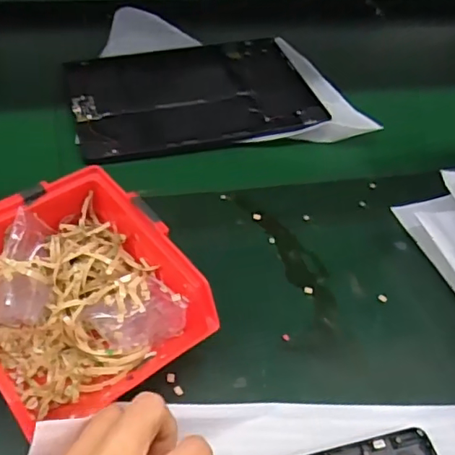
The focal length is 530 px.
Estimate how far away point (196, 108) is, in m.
0.516
